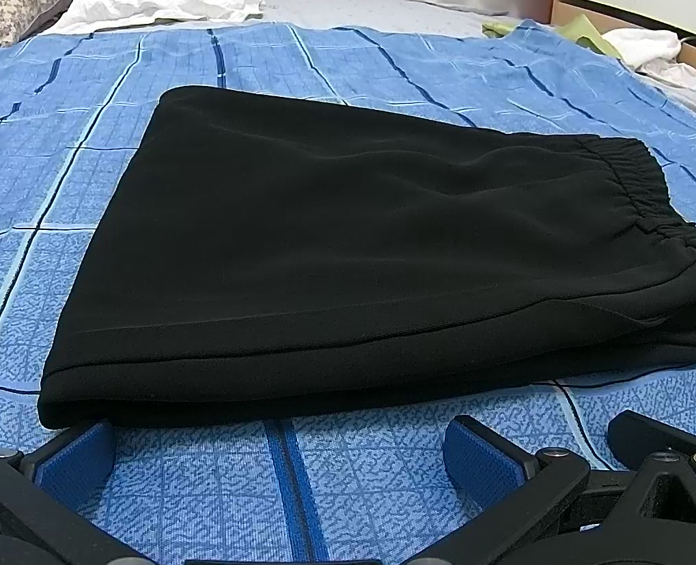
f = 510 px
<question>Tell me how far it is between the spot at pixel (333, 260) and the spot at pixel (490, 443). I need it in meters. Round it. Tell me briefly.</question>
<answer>About 0.10 meters apart.</answer>
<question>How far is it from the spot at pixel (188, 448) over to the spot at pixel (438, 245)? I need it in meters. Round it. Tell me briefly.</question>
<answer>0.13 meters or so.</answer>
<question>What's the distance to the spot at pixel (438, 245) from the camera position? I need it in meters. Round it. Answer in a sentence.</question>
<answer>The camera is 0.21 meters from the spot at pixel (438, 245).</answer>
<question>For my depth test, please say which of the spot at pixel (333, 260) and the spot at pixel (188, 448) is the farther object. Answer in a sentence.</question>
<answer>The spot at pixel (333, 260) sits farther back.</answer>
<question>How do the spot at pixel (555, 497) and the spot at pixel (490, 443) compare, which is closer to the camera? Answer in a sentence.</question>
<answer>That's the spot at pixel (555, 497).</answer>
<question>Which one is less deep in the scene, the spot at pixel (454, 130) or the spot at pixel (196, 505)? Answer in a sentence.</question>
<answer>The spot at pixel (196, 505) is in front.</answer>
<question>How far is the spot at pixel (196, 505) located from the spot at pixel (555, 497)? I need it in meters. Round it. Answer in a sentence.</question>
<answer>I get 0.09 meters.</answer>
